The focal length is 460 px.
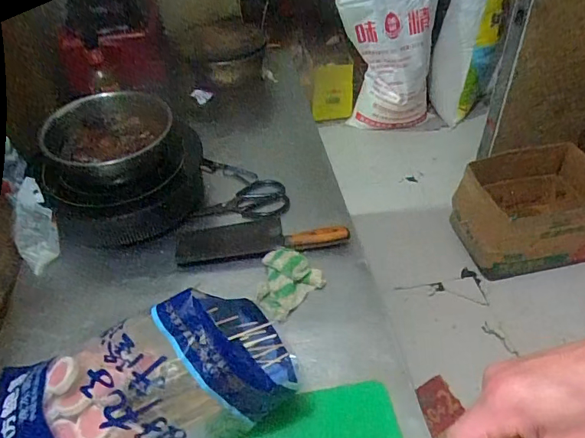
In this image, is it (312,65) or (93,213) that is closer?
(93,213)

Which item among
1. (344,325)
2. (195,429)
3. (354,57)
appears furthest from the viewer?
(354,57)

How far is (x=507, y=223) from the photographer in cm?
178.4

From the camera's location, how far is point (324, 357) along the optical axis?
68.7 centimetres

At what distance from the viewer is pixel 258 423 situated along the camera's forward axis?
55.1 centimetres

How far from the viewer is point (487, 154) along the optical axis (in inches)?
68.41

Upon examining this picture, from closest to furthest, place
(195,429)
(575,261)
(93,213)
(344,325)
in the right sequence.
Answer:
(195,429) → (344,325) → (93,213) → (575,261)

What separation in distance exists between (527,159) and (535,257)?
0.377 m

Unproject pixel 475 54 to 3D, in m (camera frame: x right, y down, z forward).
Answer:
(0.825, -0.739, 2.082)

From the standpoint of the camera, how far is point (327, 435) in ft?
1.917

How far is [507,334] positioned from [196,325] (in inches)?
55.36

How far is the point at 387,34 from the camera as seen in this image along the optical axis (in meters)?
1.964

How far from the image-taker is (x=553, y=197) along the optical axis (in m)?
1.807

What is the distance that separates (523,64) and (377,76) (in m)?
0.778

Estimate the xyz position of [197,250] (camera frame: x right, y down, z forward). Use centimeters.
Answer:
(-17.1, 5.6, 83.2)

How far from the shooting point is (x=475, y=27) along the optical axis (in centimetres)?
194.6

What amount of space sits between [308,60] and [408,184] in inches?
30.83

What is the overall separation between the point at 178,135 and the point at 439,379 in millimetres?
1114

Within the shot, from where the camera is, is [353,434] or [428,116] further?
[428,116]

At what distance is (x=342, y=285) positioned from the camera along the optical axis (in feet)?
2.588

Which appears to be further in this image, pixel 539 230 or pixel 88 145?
pixel 539 230

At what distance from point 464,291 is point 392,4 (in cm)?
114.6

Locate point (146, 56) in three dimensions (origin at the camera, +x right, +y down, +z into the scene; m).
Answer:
(-0.345, -0.385, 1.095)
